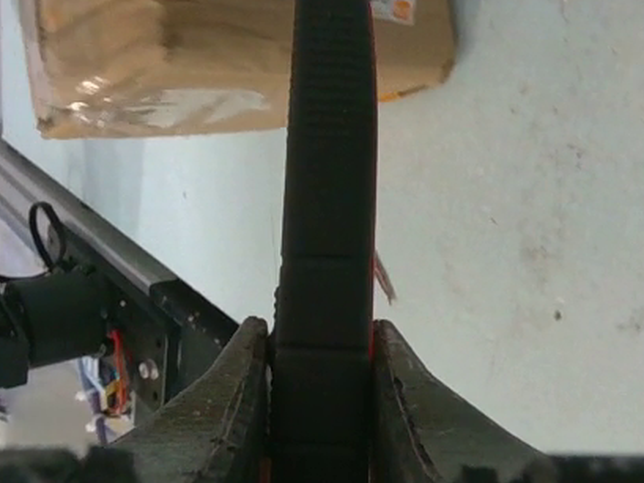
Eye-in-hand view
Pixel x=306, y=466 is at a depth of 10.6 centimetres.
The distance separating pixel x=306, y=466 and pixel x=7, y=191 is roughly 63.0 centimetres.
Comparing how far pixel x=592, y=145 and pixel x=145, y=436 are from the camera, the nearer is pixel x=145, y=436.
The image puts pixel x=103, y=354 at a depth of 48.8 centimetres.
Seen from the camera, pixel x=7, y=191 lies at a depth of 65.3 centimetres.
